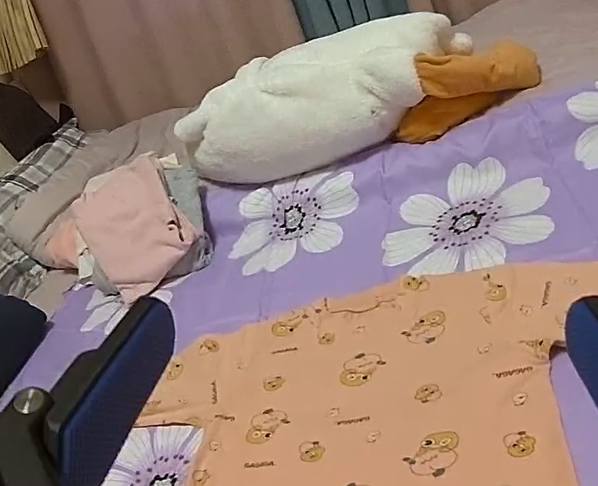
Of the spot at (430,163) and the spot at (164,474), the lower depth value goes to the spot at (164,474).
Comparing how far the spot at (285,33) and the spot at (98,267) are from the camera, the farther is the spot at (285,33).
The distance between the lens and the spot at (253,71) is 0.775 m.
